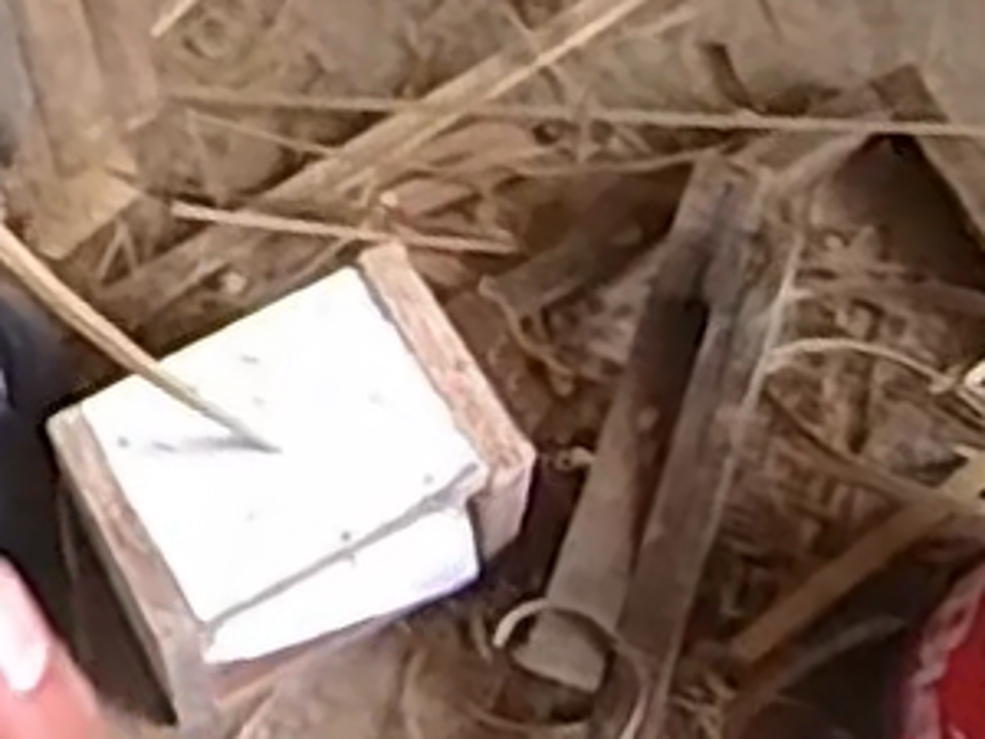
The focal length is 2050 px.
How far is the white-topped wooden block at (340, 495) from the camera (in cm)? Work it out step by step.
Opposite edges: (76, 609), (497, 391)
True size ≈ 19.2 cm
Size in the image = √((497 - 76)² + (609 - 391)²) = 474 px
Distance from the camera = focal length · true size / size in the image = 2050 · 19.2 / 474 = 83.0 cm
